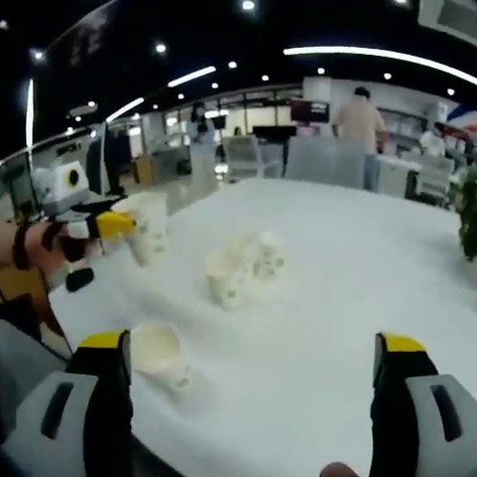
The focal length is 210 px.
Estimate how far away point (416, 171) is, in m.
1.942
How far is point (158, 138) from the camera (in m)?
4.939
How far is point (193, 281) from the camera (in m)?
0.435
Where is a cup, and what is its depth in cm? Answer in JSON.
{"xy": [230, 272], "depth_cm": 33.3}
